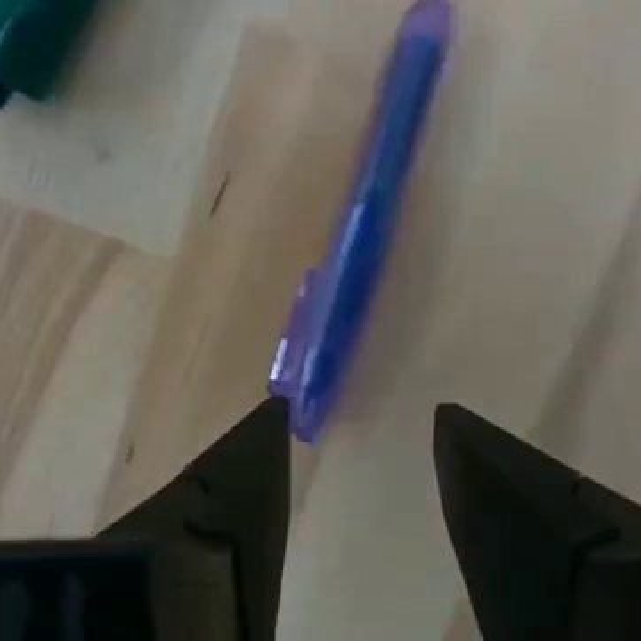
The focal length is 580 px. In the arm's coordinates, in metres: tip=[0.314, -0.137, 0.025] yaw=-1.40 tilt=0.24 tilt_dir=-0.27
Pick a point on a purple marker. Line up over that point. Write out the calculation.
Purple marker: pixel (357, 241)
Where the gripper would land: (356, 404)
Gap right in the picture ≈ -0.001 m
Gap up in the picture ≈ 0.035 m
Picture right, in the arm's axes = (cos(yaw), sin(yaw)) = (cos(-1.40), sin(-1.40)) = (0.170, -0.985)
Picture up, in the arm's axes = (-sin(yaw), cos(yaw)) = (0.985, 0.170)
Move = gap right · picture right + gap up · picture up = -0.001 · (0.170, -0.985) + 0.035 · (0.985, 0.170) = (0.034, 0.007) m
New position = tip + move = (0.314, -0.137) + (0.034, 0.007) = (0.348, -0.130) m
Length of the move = √(0.034² + 0.007²) = 0.035 m
Lined up to begin with (within 0.02 m)? 0.035 ≥ 0.02, so no
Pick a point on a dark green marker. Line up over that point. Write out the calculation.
Dark green marker: pixel (11, 52)
Where the gripper would land: (356, 404)
Gap right in the picture ≈ -0.060 m
Gap up in the picture ≈ 0.067 m
Picture right, in the arm's axes = (cos(yaw), sin(yaw)) = (cos(-1.40), sin(-1.40)) = (0.170, -0.985)
Picture up, in the arm's axes = (-sin(yaw), cos(yaw)) = (0.985, 0.170)
Move = gap right · picture right + gap up · picture up = -0.060 · (0.170, -0.985) + 0.067 · (0.985, 0.170) = (0.056, 0.070) m
New position = tip + move = (0.314, -0.137) + (0.056, 0.070) = (0.370, -0.067) m
Length of the move = √(0.056² + 0.070²) = 0.090 m
Lined up to begin with (within 0.02 m)? 0.090 ≥ 0.02, so no
